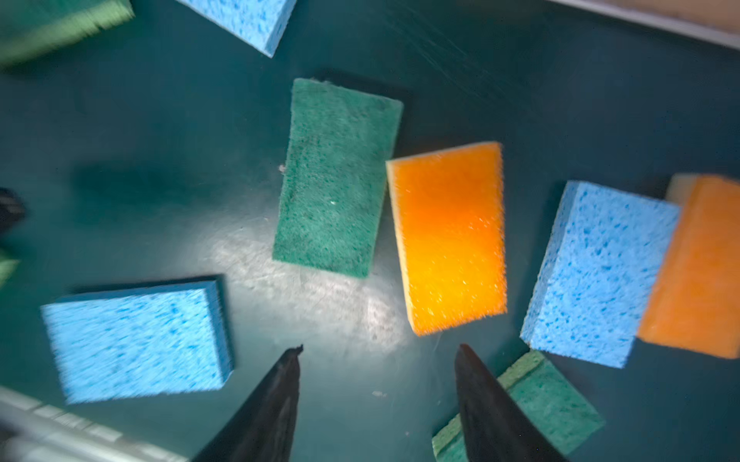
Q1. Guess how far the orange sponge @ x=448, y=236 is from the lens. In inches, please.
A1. 6.9 inches

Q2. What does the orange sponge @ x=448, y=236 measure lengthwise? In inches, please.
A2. 4.5 inches

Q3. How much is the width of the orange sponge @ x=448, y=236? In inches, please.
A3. 2.9 inches

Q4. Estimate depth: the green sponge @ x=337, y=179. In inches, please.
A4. 6.9 inches

